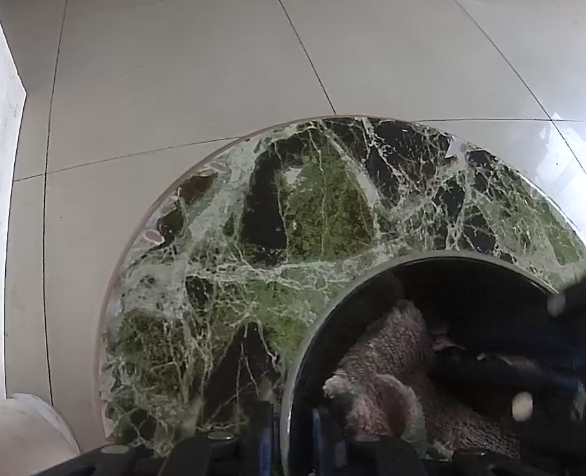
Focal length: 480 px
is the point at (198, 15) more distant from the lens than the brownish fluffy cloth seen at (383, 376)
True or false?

True

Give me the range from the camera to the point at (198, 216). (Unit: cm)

24.6cm

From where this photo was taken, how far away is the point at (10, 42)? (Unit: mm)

1116mm

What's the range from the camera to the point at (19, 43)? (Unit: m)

1.112m

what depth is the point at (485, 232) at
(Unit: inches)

10.4in

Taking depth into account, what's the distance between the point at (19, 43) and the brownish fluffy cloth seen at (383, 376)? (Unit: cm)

138.6cm

